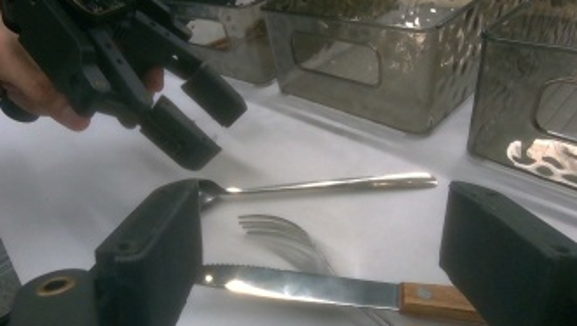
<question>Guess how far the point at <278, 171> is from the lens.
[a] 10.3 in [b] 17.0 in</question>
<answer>a</answer>
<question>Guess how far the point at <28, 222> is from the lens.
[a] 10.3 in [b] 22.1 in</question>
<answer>a</answer>
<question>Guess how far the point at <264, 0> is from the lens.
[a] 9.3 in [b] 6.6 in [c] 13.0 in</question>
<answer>c</answer>
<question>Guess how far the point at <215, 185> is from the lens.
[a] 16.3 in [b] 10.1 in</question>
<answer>b</answer>
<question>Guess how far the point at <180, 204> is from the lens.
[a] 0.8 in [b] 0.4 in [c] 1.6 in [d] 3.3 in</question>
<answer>d</answer>
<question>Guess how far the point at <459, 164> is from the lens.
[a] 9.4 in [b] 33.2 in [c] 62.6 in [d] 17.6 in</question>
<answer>a</answer>
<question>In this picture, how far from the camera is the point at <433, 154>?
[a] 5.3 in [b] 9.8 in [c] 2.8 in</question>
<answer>b</answer>
